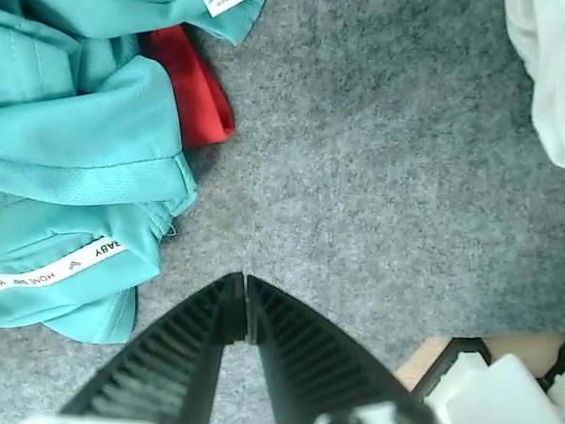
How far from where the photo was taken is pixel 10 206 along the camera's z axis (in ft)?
0.577

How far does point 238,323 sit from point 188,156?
0.109 metres

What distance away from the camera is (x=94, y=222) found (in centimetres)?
18.7

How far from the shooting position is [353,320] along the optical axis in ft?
0.741

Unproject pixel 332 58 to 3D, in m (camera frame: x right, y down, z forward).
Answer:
(0.021, -0.065, 0.189)

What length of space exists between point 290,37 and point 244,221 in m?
0.086

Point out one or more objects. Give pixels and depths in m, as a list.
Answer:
- red shirt [188,85]: 0.185 m
- teal shirt [57,139]: 0.153 m

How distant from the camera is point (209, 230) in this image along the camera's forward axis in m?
0.219

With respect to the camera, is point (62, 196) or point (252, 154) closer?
point (62, 196)

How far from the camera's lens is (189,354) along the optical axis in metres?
0.096

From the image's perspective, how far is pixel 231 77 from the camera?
195mm

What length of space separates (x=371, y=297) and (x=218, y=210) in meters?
0.087

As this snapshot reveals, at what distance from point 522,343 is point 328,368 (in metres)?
0.176

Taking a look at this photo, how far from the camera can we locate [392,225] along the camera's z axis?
209mm

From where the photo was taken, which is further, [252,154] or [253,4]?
[252,154]

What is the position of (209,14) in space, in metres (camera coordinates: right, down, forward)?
(-0.029, -0.077, 0.172)

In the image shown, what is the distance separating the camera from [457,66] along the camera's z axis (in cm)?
18.6

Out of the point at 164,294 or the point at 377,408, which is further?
the point at 164,294
